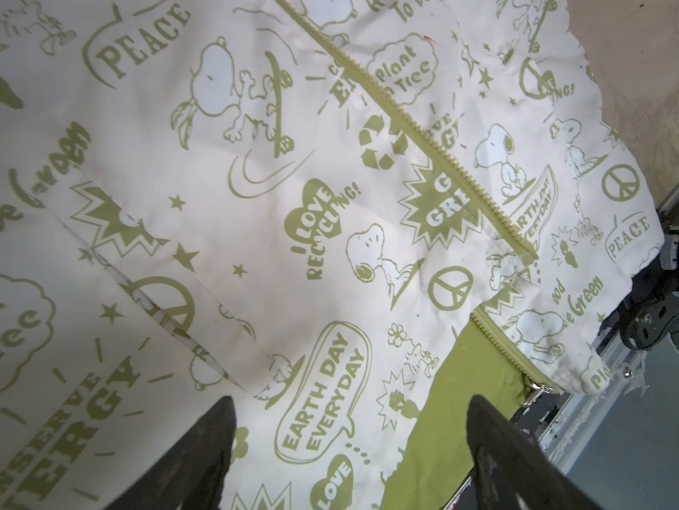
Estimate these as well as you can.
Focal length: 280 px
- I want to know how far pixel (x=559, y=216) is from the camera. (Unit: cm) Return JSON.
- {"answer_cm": 23.1}
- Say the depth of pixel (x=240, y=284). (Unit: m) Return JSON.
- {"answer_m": 0.153}
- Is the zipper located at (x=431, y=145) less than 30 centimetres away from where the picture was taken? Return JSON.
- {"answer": true}
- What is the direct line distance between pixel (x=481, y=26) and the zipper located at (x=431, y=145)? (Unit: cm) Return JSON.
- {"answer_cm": 10.3}
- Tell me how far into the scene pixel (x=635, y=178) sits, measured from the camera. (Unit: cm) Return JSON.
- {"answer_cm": 23.8}
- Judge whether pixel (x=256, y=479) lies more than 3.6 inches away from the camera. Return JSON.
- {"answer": true}
